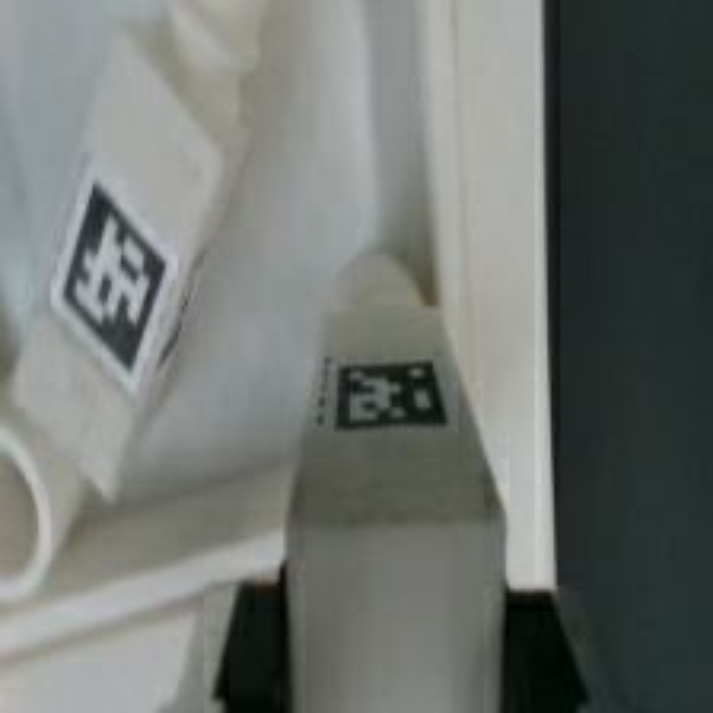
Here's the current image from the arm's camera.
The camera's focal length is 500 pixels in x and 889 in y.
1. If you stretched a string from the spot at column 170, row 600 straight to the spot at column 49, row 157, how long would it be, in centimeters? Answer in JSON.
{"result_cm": 8.6}
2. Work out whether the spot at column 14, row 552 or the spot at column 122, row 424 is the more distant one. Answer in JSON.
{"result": "spot at column 14, row 552"}
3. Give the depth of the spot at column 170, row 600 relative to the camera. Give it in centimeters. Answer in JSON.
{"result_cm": 15.8}
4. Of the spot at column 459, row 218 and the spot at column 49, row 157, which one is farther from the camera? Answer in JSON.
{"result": "spot at column 49, row 157"}
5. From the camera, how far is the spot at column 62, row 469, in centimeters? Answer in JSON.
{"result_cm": 15.7}
